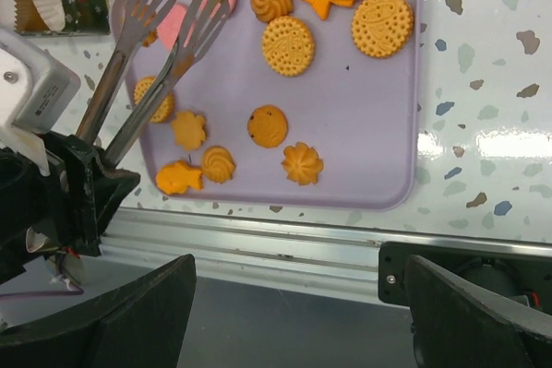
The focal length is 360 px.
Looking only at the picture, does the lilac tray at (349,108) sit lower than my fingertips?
No.
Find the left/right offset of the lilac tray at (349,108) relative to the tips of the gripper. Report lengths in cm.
Approximately 4.3 centimetres to the right.
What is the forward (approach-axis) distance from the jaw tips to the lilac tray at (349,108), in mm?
208 millimetres.
